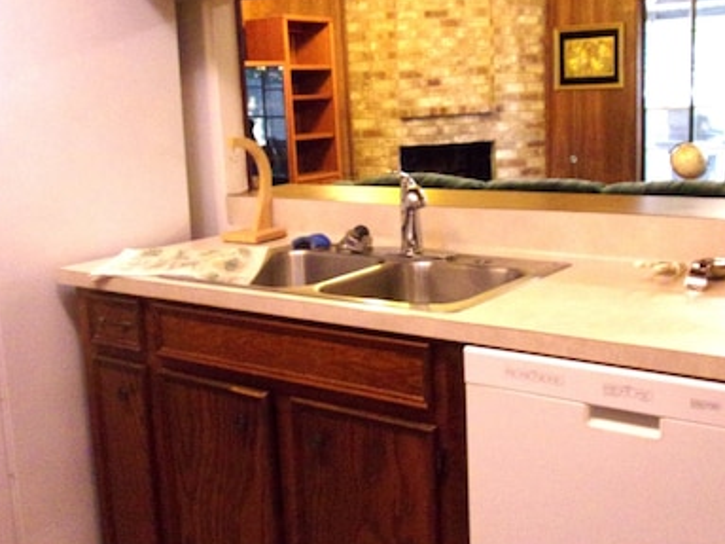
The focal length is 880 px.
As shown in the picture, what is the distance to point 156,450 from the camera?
2.24m

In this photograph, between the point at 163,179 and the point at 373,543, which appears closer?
the point at 373,543

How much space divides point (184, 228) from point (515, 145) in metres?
3.79

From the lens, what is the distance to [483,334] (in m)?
1.56

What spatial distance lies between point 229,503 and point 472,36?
4199mm

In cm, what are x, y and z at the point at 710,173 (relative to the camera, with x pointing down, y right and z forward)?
(-55, 195, 485)

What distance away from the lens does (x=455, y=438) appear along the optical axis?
166 cm

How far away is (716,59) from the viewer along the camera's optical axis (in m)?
5.61

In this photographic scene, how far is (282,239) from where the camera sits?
2.62 m

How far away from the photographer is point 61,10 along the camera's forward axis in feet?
7.68

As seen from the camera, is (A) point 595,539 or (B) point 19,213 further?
(B) point 19,213

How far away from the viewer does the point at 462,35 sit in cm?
555

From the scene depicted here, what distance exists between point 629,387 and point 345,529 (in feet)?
2.48

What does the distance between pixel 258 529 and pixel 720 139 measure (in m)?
4.24

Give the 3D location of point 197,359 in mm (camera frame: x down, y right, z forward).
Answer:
(204, -384, 2076)

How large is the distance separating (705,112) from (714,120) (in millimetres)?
184

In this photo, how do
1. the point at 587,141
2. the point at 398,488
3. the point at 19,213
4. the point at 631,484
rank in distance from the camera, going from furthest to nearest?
the point at 587,141
the point at 19,213
the point at 398,488
the point at 631,484

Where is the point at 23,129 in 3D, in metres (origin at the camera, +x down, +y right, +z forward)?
(-0.36, -0.86, 2.27)

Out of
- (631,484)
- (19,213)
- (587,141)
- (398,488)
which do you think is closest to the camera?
(631,484)

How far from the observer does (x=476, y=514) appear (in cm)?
163

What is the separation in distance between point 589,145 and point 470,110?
0.91 m

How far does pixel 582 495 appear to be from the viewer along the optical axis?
148 cm

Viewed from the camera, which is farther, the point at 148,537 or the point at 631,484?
the point at 148,537
